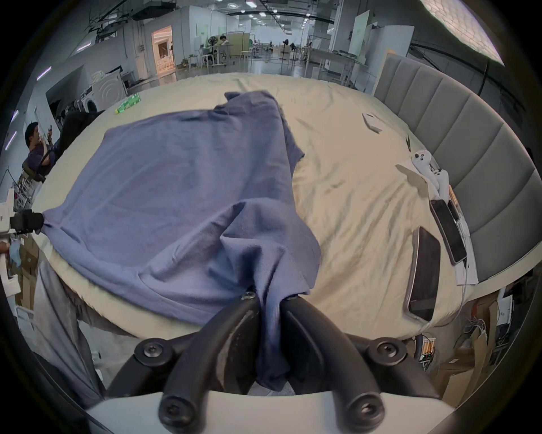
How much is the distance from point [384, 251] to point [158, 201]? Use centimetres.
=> around 35 centimetres
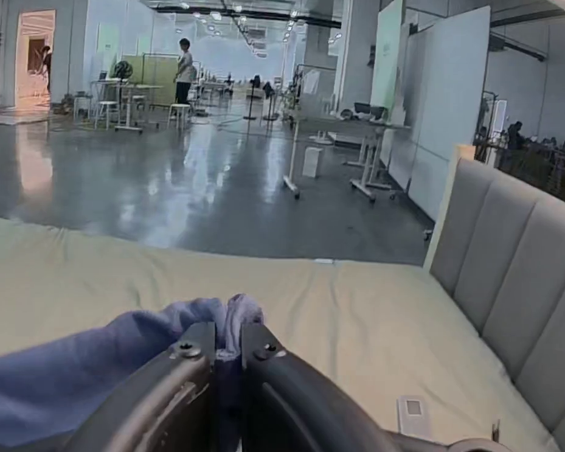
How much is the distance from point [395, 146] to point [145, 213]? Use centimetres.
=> around 298 centimetres
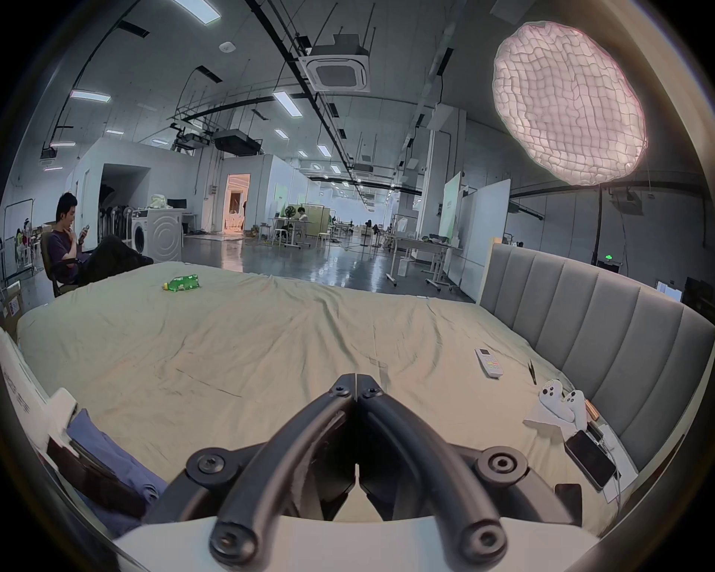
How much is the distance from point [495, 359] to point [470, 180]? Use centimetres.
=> around 781 centimetres
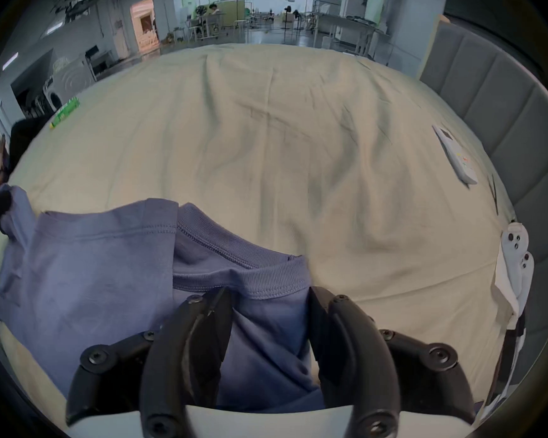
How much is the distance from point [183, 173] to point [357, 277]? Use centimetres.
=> around 16 centimetres
